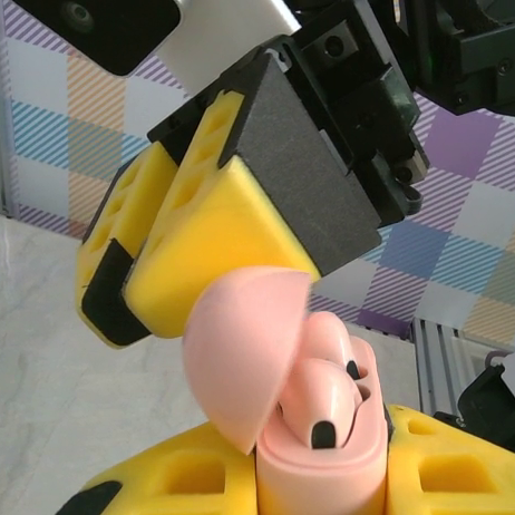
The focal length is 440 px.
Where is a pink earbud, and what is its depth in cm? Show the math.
Location: (320, 398)
Opposite edges: (305, 445), (333, 362)
Size in the image = sqrt((333 - 305)**2 + (445 - 362)**2) = 88 px
Real size ~ 1.3 cm
Distance = focal length * real size / size in the image = 440 * 1.3 / 88 = 6.5 cm
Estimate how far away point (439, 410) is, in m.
0.57
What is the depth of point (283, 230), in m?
0.10
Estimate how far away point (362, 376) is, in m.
0.08
